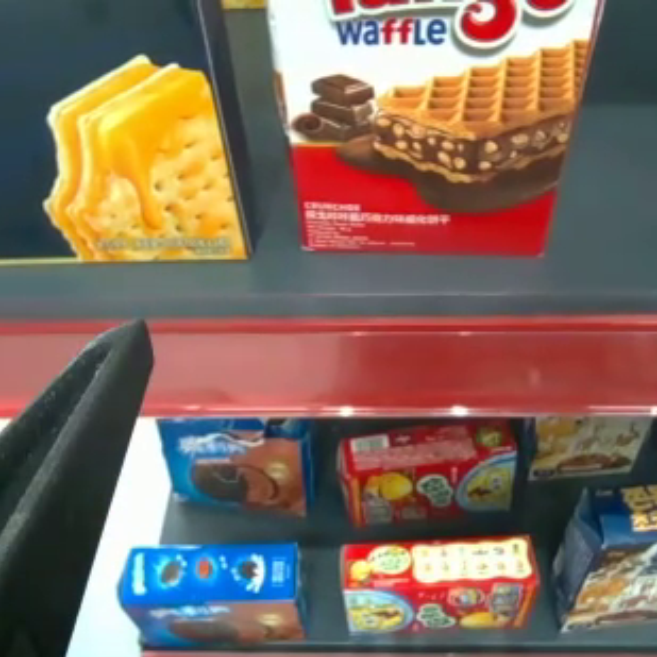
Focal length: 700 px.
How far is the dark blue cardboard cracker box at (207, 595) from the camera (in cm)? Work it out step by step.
True span ≈ 12.5 cm
Edges: (120, 598), (298, 593)
Span in the image = √((298 − 120)² + (598 − 593)²) = 178 px
Depth = focal length × true span / span in the image = 700 × 12.5 / 178 = 49.2 cm
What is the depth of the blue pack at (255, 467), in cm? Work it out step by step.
True span ≈ 12.0 cm
Edges: (169, 467), (311, 467)
Span in the image = 311 − 169 = 142 px
Depth = focal length × true span / span in the image = 700 × 12.0 / 142 = 59.2 cm
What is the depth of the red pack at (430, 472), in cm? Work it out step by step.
True span ≈ 13.6 cm
Edges: (341, 480), (515, 465)
Span in the image = √((515 − 341)² + (480 − 465)²) = 175 px
Depth = focal length × true span / span in the image = 700 × 13.6 / 175 = 54.4 cm
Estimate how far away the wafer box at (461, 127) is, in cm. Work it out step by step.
True span ≈ 8.9 cm
Edges: (288, 127), (575, 127)
Span in the image = 575 − 288 = 287 px
Depth = focal length × true span / span in the image = 700 × 8.9 / 287 = 21.7 cm
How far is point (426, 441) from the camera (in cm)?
54.0
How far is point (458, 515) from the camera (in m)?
0.574
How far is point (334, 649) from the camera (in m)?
0.512
